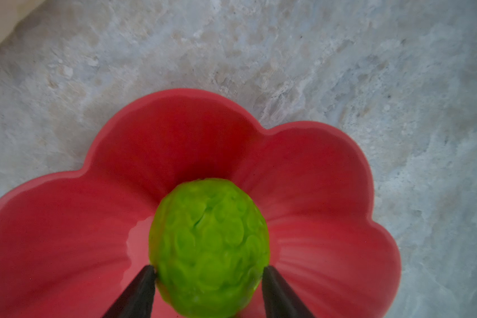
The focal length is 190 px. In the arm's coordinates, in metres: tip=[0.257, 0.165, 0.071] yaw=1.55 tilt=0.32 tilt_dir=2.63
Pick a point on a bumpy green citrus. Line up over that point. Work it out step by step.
Bumpy green citrus: at (209, 248)
Spot straight below the gripper: (213, 276)
Error right in the image ~ -0.002 m
Error up in the image ~ 0.017 m
Image right, in the arm's axes = (cos(yaw), sin(yaw)) = (cos(1.55), sin(1.55)) = (0.021, 1.000)
Image up, in the arm's axes = (-sin(yaw), cos(yaw)) = (-1.000, 0.021)
Move = error right * image right + error up * image up = -0.002 * (0.021, 1.000) + 0.017 * (-1.000, 0.021) = (-0.017, -0.002) m
New position = tip + move = (0.257, 0.165) + (-0.017, -0.002) = (0.240, 0.163) m
Length of the move = sqrt((-0.017)**2 + (-0.002)**2) = 0.017 m
Already lined up (within 0.02 m)? 0.017 < 0.02, so yes
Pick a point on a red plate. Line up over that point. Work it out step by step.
Red plate: at (41, 233)
Spot straight below the gripper: (213, 276)
Error right in the image ~ -0.088 m
Error up in the image ~ 0.017 m
Image right, in the arm's axes = (cos(yaw), sin(yaw)) = (cos(1.55), sin(1.55)) = (0.021, 1.000)
Image up, in the arm's axes = (-sin(yaw), cos(yaw)) = (-1.000, 0.021)
Move = error right * image right + error up * image up = -0.088 * (0.021, 1.000) + 0.017 * (-1.000, 0.021) = (-0.019, -0.088) m
New position = tip + move = (0.257, 0.165) + (-0.019, -0.088) = (0.238, 0.077) m
Length of the move = sqrt((-0.019)**2 + (-0.088)**2) = 0.090 m
Already lined up (within 0.02 m)? 0.090 >= 0.02, so no
